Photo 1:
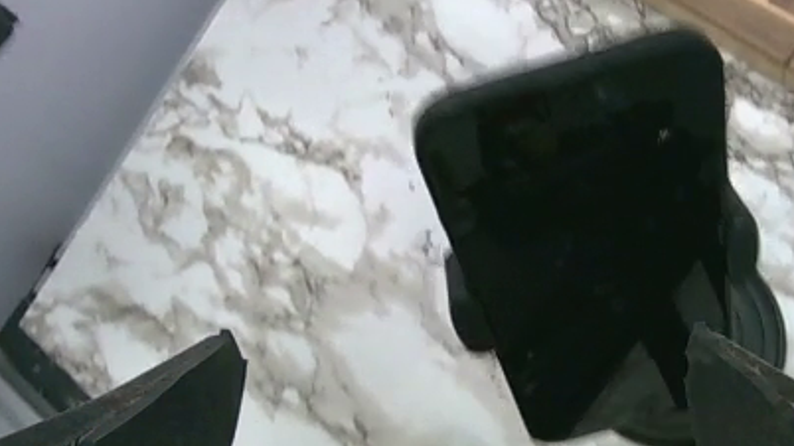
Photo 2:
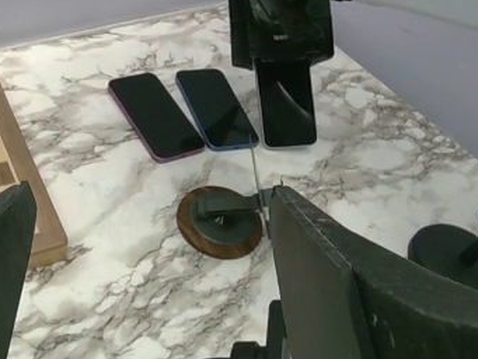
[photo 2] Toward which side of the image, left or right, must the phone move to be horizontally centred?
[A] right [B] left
A
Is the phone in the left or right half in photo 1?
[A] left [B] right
B
